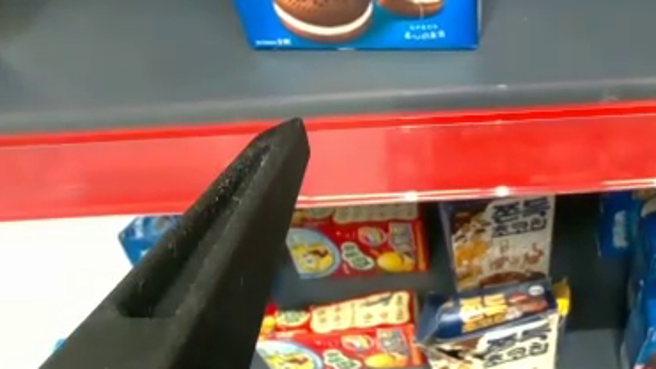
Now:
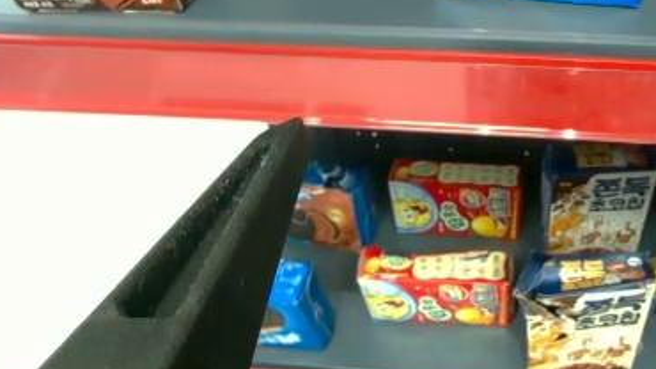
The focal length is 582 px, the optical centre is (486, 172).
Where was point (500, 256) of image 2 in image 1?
[404, 296]
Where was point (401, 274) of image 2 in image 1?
[299, 330]
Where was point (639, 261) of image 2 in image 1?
[540, 290]
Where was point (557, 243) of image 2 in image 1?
[466, 273]
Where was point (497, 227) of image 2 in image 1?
[404, 262]
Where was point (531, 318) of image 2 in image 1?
[435, 363]
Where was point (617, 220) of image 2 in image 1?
[523, 243]
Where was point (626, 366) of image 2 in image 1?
out of view
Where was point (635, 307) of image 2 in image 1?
[542, 338]
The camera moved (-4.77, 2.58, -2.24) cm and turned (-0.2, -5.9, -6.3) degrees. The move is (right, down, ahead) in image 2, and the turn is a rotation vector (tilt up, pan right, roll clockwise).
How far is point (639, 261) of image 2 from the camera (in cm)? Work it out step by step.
In image 1: (540, 290)
Lens distortion: small
Without the rotation = (540, 290) rotated by (0.2, 5.9, 6.3) degrees = (588, 298)
Shift in x = 588 − 639 = -51 px
Pixels from centre = 588 − 486 = 102 px
Depth = (focal length × move right − pixels from centre × move ahead) / shift = (582 × (-4.77) − 102 × (-2.24)) / (-51) = (-2776.14 − (-228.48)) / (-51) = -2547.66 / (-51) = 50.0 cm
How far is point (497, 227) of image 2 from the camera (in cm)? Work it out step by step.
In image 1: (404, 262)
Lens distortion: small
Without the rotation = (404, 262) rotated by (0.2, 5.9, 6.3) degrees = (455, 253)
Shift in x = 455 − 497 = -42 px
Pixels from centre = 455 − 486 = -31 px
Depth = (focal length × move right − pixels from centre × move ahead) / shift = (582 × (-4.77) − (-31) × (-2.24)) / (-42) = (-2776.14 − 69.44) / (-42) = -2845.58 / (-42) = 67.8 cm
